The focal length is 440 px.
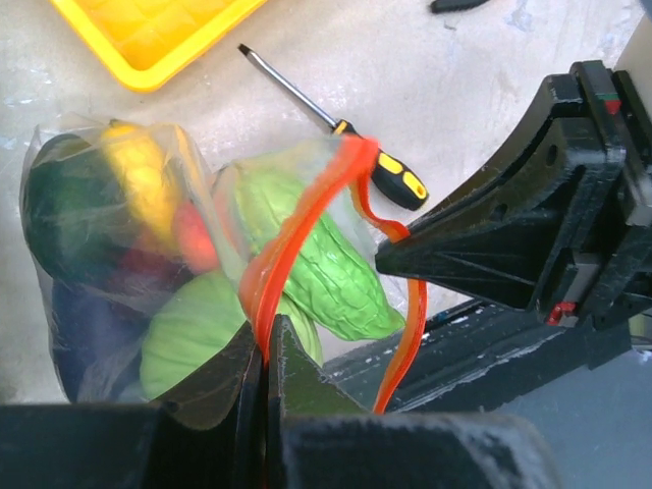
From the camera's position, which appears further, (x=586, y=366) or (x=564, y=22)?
(x=586, y=366)

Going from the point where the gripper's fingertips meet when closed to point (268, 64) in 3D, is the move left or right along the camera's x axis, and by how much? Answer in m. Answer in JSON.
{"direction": "left", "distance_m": 0.028}

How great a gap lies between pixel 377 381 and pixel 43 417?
41.5 centimetres

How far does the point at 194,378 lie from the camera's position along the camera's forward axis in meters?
0.086

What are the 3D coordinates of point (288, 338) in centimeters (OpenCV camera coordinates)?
(-1.0, 2.4, 11.3)

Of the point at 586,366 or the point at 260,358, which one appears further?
the point at 586,366

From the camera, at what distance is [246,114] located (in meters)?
0.347

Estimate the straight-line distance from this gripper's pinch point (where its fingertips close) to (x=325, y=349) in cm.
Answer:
26.3

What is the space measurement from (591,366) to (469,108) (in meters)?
0.326

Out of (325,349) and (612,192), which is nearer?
(612,192)

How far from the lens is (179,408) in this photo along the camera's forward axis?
0.070 m

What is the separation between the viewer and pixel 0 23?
0.279m

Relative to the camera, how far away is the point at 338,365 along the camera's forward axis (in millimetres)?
407

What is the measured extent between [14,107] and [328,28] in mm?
245

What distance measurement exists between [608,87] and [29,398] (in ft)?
1.323

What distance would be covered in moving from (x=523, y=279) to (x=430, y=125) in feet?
0.764

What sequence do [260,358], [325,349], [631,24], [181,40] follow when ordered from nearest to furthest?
[260,358] < [181,40] < [325,349] < [631,24]

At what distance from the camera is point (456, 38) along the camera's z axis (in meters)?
0.405

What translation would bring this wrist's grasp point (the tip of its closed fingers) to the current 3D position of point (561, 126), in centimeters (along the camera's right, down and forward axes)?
(10.1, -6.7, 1.4)

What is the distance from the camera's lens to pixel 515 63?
1.416ft

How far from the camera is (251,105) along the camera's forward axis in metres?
0.347

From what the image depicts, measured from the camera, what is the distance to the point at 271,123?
355 mm

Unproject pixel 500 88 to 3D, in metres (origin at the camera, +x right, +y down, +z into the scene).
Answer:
(0.165, -0.149, 0.429)

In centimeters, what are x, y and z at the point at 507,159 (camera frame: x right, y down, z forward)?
(7.9, -3.7, 19.7)

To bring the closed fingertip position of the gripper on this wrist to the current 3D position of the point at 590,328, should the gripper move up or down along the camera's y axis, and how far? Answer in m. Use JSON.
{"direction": "down", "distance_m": 0.068}

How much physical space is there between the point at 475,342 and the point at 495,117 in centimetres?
22.2

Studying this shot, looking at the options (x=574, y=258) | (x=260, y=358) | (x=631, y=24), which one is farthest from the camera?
(x=631, y=24)
